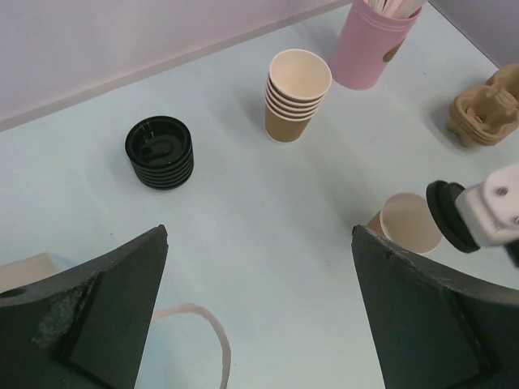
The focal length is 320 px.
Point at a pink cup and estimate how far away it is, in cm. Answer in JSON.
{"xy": [371, 36], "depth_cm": 51.5}
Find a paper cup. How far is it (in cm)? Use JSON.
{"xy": [404, 220], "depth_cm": 44.9}
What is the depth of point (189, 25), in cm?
56.4
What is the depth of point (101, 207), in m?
0.468
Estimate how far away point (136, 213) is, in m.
0.470
